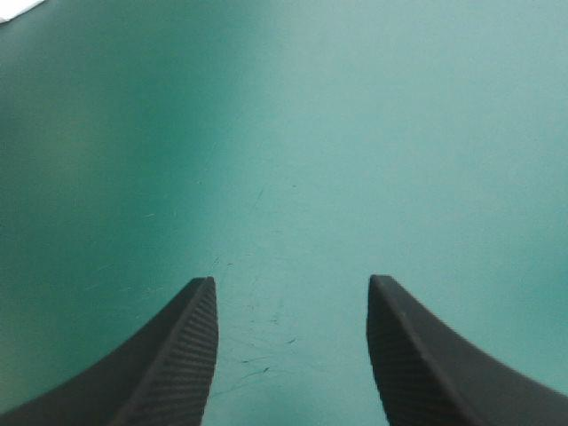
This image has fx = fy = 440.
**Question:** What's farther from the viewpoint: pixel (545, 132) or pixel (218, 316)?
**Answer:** Pixel (545, 132).

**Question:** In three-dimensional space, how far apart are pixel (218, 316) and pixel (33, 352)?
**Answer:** It comes to 16.2 centimetres.

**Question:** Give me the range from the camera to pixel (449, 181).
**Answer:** It's roughly 47.6 centimetres from the lens.

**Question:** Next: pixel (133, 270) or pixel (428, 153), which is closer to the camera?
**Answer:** The closer one is pixel (133, 270).

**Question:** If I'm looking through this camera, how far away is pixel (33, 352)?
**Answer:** 38.6 centimetres, roughly.

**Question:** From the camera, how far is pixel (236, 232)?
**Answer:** 44.3 centimetres, roughly.

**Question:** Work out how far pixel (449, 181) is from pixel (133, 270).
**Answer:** That's roughly 33.9 centimetres.

